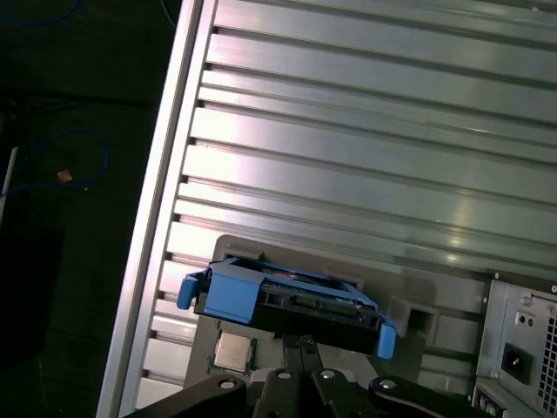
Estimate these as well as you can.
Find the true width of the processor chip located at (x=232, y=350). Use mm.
Roughly 34 millimeters.
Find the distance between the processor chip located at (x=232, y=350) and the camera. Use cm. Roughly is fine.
Roughly 32 centimeters.
